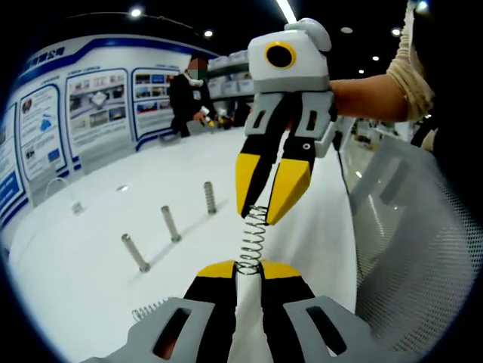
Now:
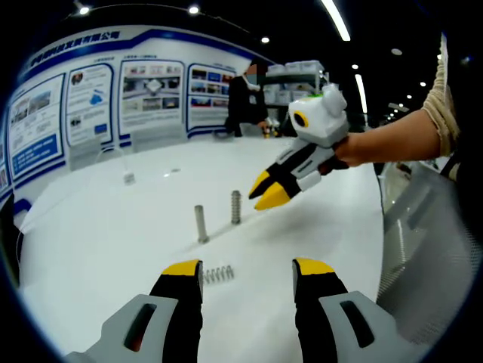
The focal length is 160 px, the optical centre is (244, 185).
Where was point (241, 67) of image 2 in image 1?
[183, 65]
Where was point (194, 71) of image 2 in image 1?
[137, 76]
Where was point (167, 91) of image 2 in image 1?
[112, 101]
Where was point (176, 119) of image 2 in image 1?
[124, 130]
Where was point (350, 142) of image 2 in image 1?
moved
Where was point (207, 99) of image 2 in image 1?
[153, 103]
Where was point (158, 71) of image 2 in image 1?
[101, 82]
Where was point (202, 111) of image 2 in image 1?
[149, 116]
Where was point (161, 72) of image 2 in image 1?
[105, 83]
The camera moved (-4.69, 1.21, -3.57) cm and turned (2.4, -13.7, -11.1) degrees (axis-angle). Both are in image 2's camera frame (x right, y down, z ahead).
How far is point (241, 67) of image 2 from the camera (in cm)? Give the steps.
In image 1: (183, 65)
Lens distortion: too large to triangulate
Depth by eye ≈ 241.3 cm
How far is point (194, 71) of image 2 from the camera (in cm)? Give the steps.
In image 1: (137, 76)
Lens distortion: too large to triangulate
Depth by eye ≈ 188.3 cm
